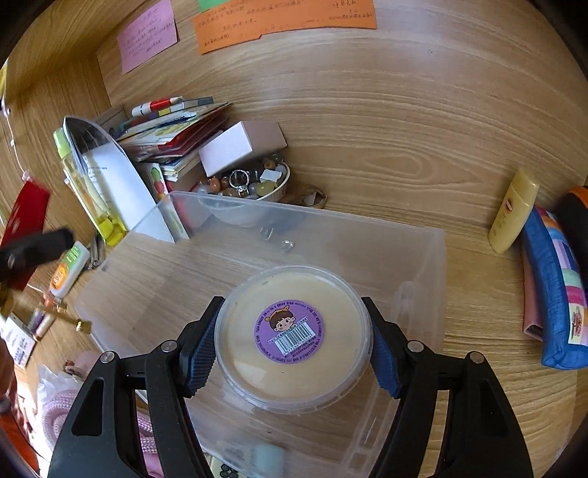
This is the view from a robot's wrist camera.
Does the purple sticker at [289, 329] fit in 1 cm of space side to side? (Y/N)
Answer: N
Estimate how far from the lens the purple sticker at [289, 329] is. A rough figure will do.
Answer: About 9 cm from the camera.
